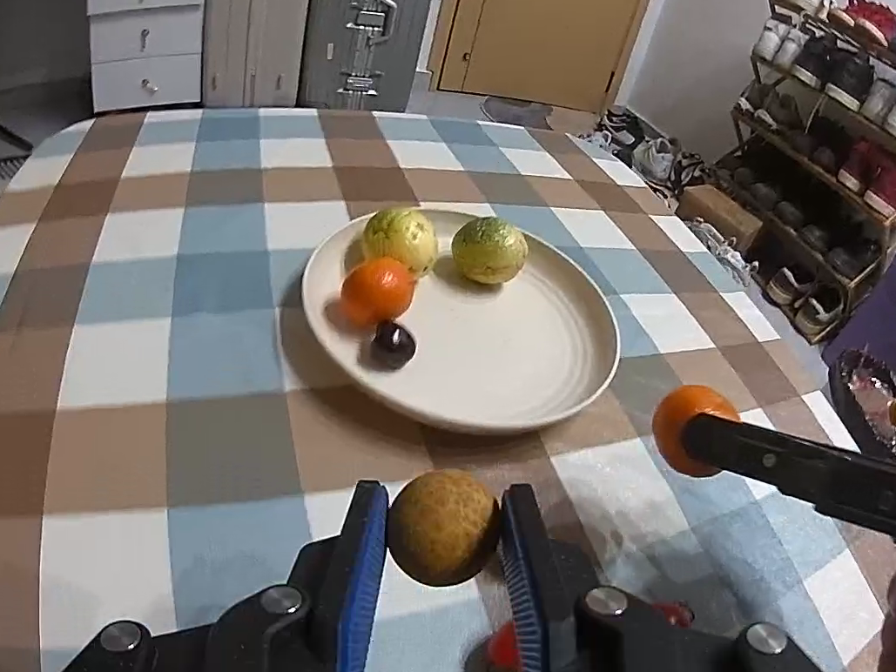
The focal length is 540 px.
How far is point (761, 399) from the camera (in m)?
0.407
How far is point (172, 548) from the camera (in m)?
0.228
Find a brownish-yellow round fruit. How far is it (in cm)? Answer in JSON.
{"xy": [445, 527], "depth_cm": 11.9}
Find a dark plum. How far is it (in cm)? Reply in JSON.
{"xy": [393, 345], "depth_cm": 32.5}
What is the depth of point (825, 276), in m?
1.427
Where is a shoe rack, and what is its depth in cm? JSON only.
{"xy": [848, 144], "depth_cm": 127.5}
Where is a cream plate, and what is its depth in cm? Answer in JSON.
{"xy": [544, 371], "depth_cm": 36.3}
